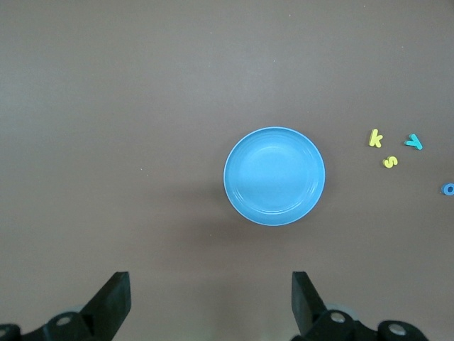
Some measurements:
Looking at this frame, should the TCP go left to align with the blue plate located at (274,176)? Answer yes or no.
No.

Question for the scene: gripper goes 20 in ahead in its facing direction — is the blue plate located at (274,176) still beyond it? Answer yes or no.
No.

